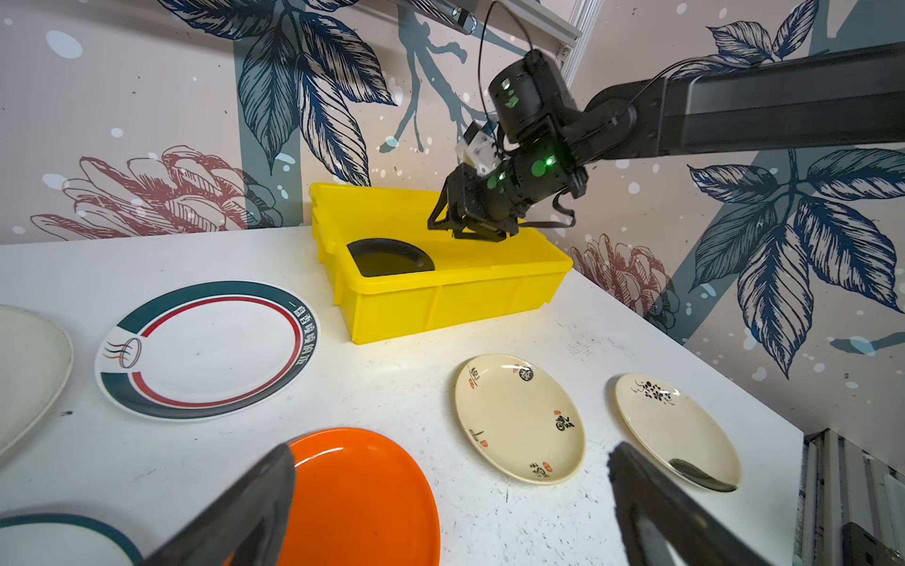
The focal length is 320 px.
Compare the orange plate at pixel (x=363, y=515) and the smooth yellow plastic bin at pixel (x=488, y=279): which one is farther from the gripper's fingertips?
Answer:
the smooth yellow plastic bin
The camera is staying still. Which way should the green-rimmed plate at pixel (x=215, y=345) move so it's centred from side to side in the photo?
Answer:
right
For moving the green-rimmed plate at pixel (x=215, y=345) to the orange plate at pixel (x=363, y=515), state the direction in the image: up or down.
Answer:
down
